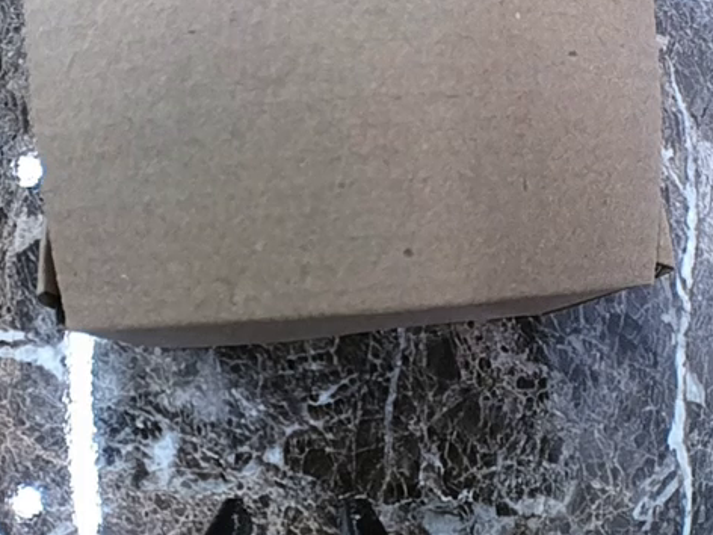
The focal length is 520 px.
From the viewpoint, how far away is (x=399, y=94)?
0.235 ft

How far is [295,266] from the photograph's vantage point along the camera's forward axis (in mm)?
75

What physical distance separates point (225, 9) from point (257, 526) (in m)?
0.12

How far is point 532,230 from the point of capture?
0.08 metres

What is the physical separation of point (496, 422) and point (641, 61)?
4.01 inches

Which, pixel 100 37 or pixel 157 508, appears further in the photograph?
pixel 157 508

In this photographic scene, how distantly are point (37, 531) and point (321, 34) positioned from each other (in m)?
0.15

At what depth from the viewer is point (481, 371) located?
142 mm

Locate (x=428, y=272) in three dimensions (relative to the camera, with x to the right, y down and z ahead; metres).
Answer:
(0.011, 0.001, 0.077)

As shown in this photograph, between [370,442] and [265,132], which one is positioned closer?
[265,132]

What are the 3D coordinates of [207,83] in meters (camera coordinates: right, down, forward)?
(-0.021, -0.026, 0.069)

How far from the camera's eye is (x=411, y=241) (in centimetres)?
7.6

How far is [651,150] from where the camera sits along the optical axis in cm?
7.7

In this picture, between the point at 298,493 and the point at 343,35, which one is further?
the point at 298,493

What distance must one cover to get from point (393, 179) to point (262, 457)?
9.0cm

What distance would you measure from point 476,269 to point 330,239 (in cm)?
2.3

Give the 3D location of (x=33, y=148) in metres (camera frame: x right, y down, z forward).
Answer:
(-0.105, -0.039, 0.143)

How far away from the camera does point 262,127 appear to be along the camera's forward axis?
0.07m

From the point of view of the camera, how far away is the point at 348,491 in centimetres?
13.1

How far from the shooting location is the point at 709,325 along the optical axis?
153 millimetres

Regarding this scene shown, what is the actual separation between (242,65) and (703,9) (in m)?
0.24
